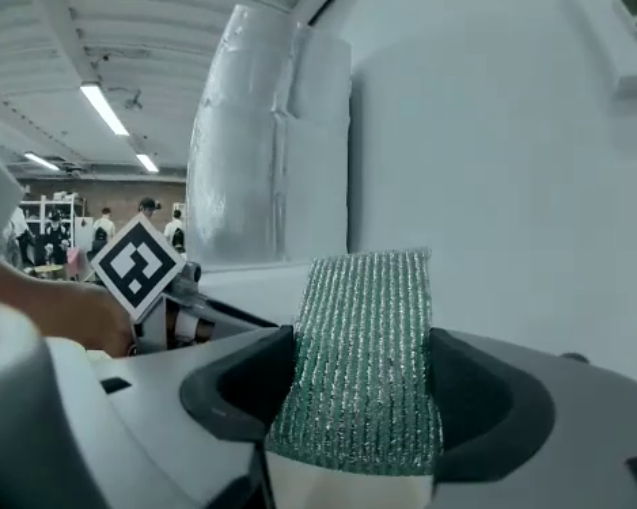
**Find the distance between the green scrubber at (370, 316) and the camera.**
About 9.8 centimetres

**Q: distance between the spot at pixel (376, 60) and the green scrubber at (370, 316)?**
About 71.0 centimetres

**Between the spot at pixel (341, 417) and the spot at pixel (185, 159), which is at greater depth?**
The spot at pixel (185, 159)

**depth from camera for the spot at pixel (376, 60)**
About 43.6 centimetres

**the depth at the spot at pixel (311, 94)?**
About 41.5 centimetres

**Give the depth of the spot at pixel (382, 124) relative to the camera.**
About 44.8 centimetres

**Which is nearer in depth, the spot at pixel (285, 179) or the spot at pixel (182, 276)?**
The spot at pixel (182, 276)

